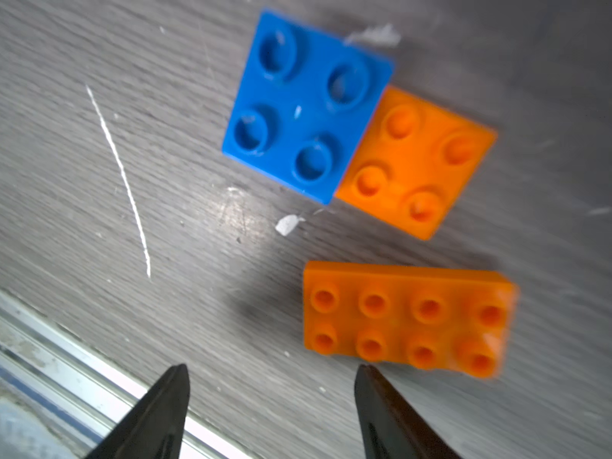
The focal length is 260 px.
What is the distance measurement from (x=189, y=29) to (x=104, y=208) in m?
0.079

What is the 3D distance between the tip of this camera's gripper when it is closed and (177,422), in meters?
0.036

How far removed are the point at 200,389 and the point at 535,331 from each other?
0.142m

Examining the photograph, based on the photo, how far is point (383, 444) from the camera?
3.34 inches

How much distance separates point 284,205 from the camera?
94mm

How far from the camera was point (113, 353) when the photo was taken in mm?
132

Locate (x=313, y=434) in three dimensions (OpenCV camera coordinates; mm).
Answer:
(3, 90, 122)

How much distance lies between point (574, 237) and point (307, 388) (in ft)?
0.345

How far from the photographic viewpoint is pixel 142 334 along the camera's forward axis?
4.89 inches

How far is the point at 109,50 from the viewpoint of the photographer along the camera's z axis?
0.088 metres

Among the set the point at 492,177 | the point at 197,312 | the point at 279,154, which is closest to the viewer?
the point at 279,154

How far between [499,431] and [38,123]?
0.728 ft

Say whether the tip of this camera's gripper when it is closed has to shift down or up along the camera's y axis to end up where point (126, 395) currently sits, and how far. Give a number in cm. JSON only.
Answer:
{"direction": "down", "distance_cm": 3.8}

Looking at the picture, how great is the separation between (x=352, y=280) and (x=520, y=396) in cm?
7.4

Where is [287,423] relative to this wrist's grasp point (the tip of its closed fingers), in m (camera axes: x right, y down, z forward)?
(0.000, 0.036, 0.028)

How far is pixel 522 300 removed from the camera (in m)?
0.090

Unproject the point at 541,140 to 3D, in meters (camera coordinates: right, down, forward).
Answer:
(0.064, -0.023, 0.078)

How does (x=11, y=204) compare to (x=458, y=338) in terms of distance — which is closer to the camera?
(x=458, y=338)

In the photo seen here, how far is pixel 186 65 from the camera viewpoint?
0.086 meters

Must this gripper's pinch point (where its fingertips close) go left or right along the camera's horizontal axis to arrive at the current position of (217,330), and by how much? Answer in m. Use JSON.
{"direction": "left", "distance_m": 0.032}

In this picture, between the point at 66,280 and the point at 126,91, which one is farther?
the point at 66,280

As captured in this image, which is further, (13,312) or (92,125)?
(13,312)

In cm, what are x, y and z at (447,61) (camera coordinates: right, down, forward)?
(3.9, -4.4, 7.6)

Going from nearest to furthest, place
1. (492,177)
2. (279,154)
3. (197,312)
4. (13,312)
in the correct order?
(279,154), (492,177), (197,312), (13,312)

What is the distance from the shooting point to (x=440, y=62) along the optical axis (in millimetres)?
77

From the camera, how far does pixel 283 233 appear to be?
9.7 centimetres

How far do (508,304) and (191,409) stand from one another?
0.487 ft
